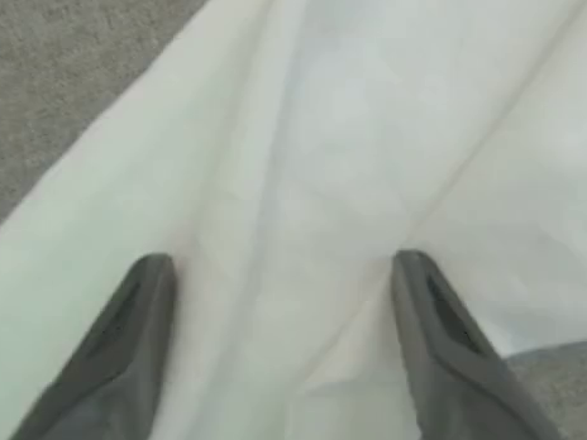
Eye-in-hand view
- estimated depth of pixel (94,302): 10.8 cm
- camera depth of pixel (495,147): 11.1 cm
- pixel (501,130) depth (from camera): 11.1 cm
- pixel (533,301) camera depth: 10.7 cm
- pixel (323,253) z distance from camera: 11.2 cm
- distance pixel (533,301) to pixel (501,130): 3.0 cm
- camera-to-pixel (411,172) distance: 11.4 cm
